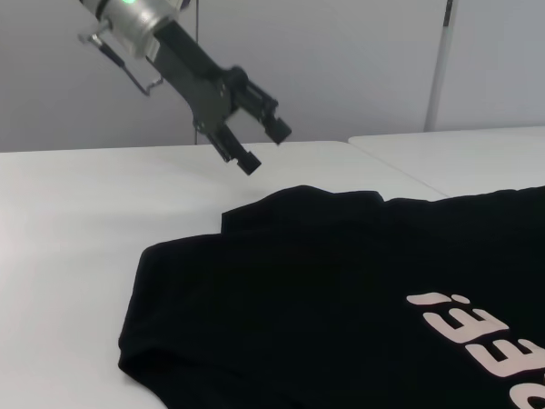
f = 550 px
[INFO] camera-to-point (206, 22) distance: 0.786 m
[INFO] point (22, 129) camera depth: 0.769 m
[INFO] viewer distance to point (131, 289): 0.429 m
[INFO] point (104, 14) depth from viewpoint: 0.480 m
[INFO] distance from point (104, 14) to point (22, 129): 0.355 m
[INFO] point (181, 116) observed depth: 0.825 m
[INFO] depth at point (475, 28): 0.918 m
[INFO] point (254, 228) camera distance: 0.516 m
